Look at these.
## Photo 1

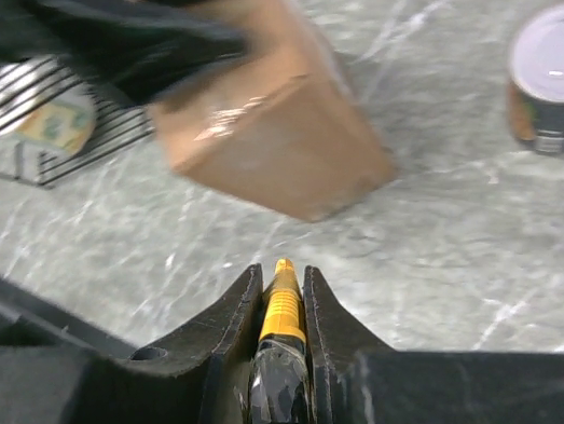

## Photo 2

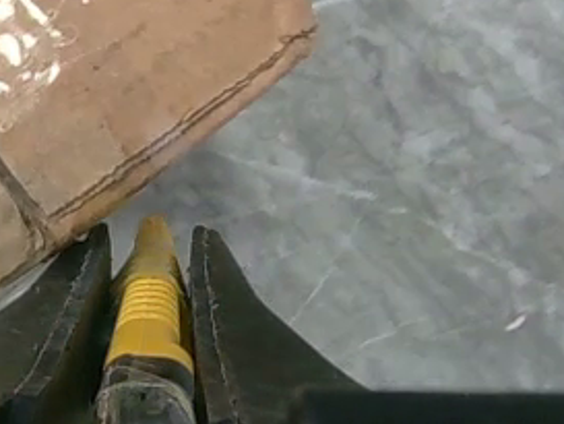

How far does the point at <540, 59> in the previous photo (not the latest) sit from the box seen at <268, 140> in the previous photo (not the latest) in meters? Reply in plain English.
I'd say 0.186 m.
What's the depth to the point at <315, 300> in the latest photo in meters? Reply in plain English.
The point at <315, 300> in the latest photo sits about 0.350 m away.
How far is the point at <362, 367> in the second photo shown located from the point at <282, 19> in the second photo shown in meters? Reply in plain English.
Roughly 0.258 m.
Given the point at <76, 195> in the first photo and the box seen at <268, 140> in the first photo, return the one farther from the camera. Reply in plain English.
I'd go with the point at <76, 195> in the first photo.
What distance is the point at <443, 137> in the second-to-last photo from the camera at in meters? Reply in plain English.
Somewhere near 0.397 m.
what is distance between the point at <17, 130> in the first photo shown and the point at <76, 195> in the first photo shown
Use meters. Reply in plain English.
Just about 0.125 m.
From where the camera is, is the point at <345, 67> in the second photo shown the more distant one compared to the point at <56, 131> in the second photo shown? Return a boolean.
True
